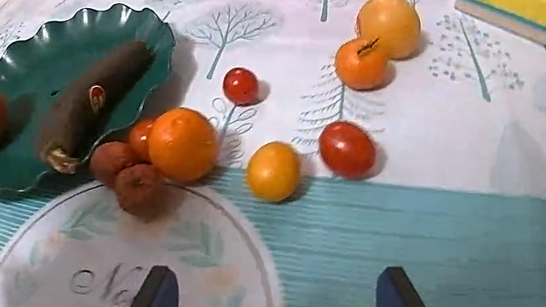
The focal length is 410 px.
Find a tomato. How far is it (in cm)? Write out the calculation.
Location: (347, 149)
Opposite edges: (325, 127), (368, 171)
Span in the image = sqrt((368 - 325)**2 + (171 - 127)**2) = 62 px
Physical span ~ 3.7 cm
Depth = focal length * physical span / span in the image = 410 * 3.7 / 62 = 24.5 cm
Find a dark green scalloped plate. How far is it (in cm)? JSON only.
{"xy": [34, 70], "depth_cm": 37.2}
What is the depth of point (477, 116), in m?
0.278
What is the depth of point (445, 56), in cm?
32.4
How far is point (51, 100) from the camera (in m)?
0.331
